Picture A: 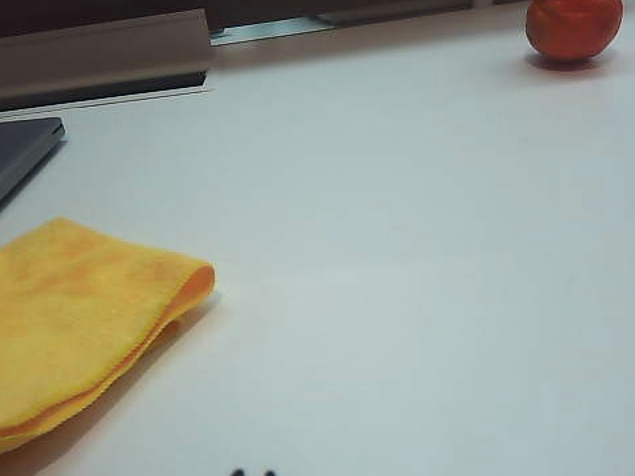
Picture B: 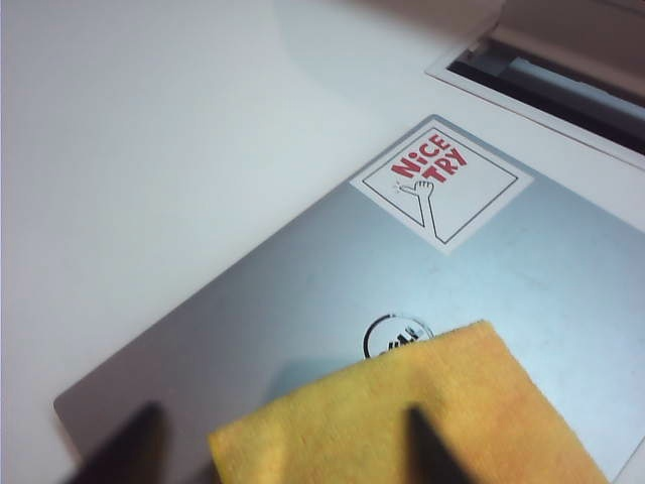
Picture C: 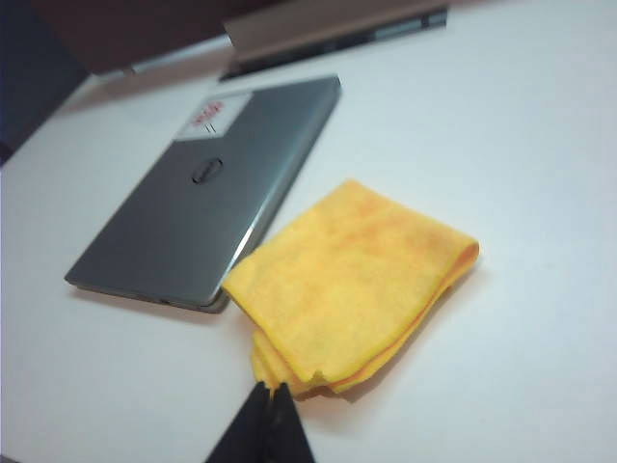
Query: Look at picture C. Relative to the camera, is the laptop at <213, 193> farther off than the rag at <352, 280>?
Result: Yep
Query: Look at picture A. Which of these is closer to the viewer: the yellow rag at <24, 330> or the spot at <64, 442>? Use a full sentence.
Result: Between the yellow rag at <24, 330> and the spot at <64, 442>, the one closer to the camera is the spot at <64, 442>.
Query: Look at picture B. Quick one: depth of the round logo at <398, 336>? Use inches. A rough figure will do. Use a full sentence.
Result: The depth of the round logo at <398, 336> is 10 in.
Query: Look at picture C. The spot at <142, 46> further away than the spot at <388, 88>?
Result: Yep
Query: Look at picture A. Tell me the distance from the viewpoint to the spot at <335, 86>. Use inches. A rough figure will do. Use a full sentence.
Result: The picture puts the spot at <335, 86> at a depth of 23 in.
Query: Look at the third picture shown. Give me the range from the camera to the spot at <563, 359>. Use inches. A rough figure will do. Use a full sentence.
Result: The estimated depth of the spot at <563, 359> from the camera is 10 in.
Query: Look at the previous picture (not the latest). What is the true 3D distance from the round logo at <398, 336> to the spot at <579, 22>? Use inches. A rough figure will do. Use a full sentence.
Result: The vector from the round logo at <398, 336> to the spot at <579, 22> has a length of 13 in.
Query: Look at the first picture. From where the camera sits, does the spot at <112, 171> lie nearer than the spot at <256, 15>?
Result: Yep
